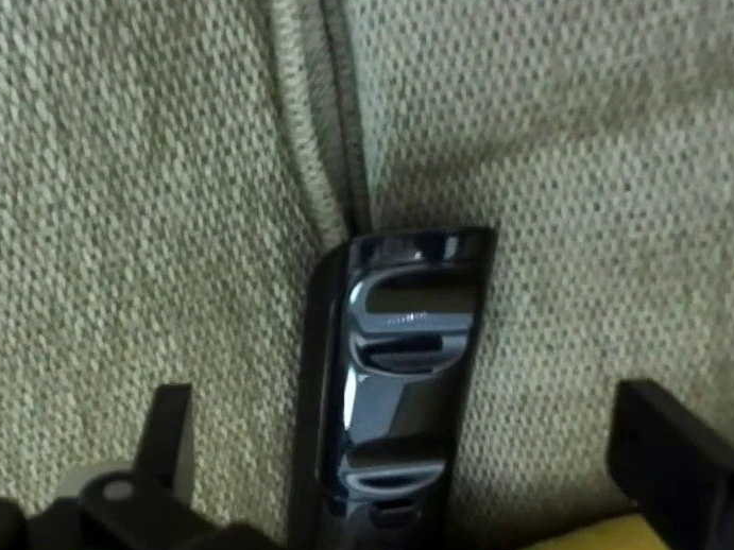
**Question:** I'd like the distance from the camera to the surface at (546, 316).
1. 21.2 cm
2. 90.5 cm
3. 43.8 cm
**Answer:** 1.

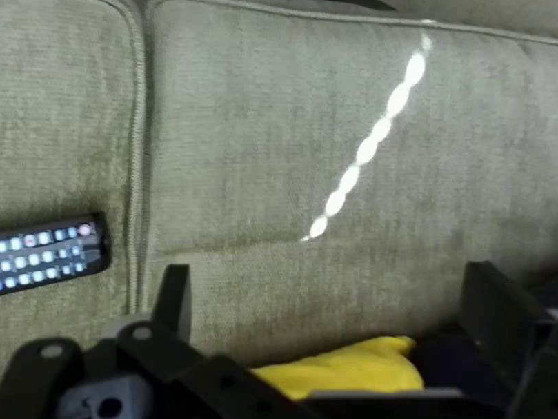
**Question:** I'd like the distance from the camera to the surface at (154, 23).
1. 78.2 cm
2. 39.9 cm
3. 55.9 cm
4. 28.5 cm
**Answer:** 2.

